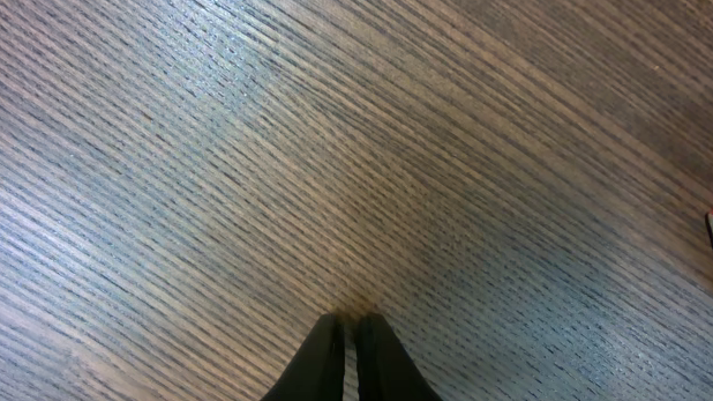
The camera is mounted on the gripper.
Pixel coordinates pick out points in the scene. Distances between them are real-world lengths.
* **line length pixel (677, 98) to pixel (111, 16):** 5.4 inches
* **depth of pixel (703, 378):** 4.1 inches
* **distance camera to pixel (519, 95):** 3.6 inches
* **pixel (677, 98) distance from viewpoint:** 3.6 inches
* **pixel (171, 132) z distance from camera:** 3.5 inches
